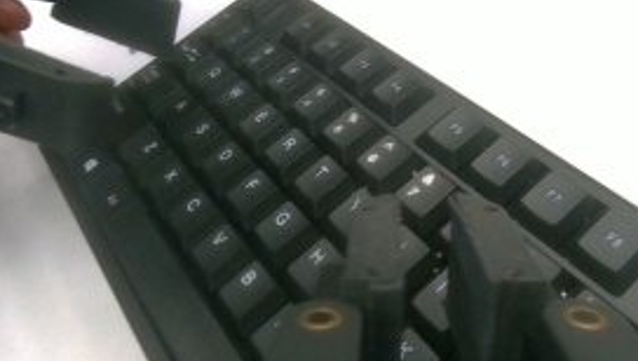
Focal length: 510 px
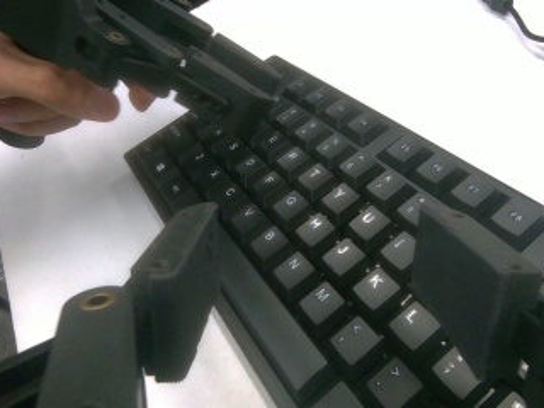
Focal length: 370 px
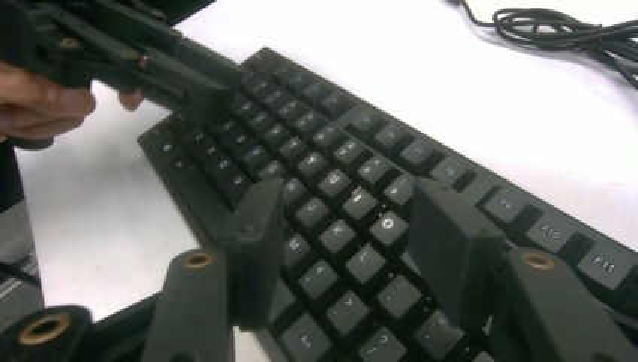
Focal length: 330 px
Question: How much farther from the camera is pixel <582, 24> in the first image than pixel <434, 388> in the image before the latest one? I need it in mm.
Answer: 79mm

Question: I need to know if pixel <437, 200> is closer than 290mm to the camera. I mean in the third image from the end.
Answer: yes

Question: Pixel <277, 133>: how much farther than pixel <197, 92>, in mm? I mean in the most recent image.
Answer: about 36mm

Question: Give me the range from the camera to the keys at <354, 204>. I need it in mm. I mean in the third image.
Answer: about 158mm

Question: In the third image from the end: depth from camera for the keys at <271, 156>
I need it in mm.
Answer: about 176mm

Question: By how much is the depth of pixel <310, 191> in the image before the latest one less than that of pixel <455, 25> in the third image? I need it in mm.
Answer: 83mm

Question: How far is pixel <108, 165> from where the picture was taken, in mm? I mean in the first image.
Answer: about 202mm

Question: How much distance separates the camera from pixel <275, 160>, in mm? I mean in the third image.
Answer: about 189mm

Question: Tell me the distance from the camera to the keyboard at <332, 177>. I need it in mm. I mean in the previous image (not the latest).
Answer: about 178mm

